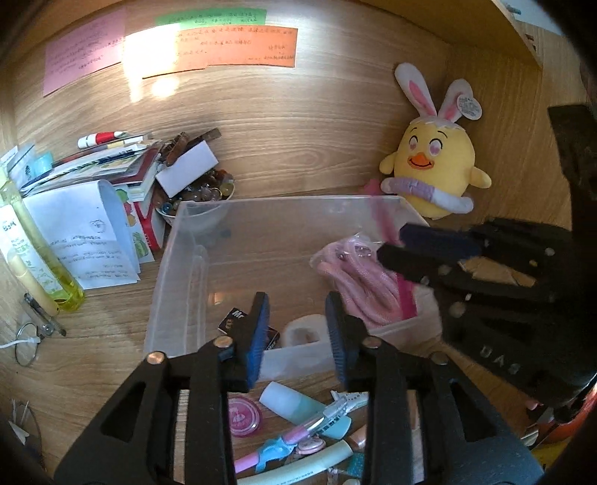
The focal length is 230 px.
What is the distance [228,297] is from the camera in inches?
8.62

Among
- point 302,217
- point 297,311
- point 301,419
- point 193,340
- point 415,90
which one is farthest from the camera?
point 415,90

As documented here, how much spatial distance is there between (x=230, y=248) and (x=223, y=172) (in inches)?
4.20

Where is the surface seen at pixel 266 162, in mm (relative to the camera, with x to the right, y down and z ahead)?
(-49, -122, 336)

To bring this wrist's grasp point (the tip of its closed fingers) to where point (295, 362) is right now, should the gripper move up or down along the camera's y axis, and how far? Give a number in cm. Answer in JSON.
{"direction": "down", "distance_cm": 4.1}

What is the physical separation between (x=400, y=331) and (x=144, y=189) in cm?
26.6

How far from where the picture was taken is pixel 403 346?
0.600 feet

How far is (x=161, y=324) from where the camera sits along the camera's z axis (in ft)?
0.379

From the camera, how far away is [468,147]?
0.270m

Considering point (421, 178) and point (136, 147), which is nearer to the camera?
point (136, 147)

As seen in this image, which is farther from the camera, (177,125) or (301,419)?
(177,125)

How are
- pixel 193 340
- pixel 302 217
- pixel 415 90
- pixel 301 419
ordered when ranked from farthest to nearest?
pixel 415 90 > pixel 302 217 > pixel 193 340 > pixel 301 419

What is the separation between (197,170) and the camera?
0.234m

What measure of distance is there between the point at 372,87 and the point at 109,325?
1.607ft

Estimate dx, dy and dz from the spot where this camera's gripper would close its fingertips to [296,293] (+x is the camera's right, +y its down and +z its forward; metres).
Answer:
(-0.002, 0.017, 0.101)

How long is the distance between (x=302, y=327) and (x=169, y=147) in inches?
9.47

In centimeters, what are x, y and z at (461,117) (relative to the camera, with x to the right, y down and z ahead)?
(30.3, -23.2, 29.9)

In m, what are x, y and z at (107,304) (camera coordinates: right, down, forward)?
(-0.216, 0.071, 0.185)

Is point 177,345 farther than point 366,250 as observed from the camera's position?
No

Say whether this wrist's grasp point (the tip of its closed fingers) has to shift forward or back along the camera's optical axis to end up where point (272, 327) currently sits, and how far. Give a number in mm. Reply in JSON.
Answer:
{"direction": "forward", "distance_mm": 70}

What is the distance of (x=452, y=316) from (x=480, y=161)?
393 mm

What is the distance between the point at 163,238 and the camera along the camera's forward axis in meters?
0.272

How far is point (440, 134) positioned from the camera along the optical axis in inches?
10.97

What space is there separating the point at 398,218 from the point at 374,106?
0.695 feet

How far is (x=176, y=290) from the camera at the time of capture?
15.8 cm

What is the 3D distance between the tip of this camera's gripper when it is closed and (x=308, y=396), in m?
0.086

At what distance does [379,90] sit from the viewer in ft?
1.012
